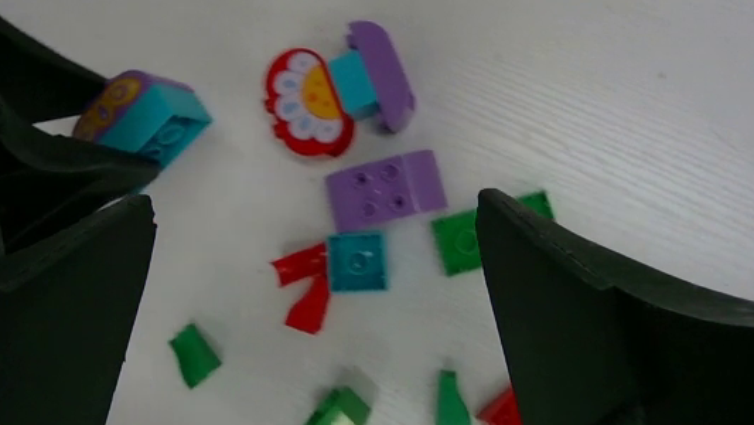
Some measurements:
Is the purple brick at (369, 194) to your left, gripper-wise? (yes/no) no
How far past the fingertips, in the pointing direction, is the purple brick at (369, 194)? 80mm
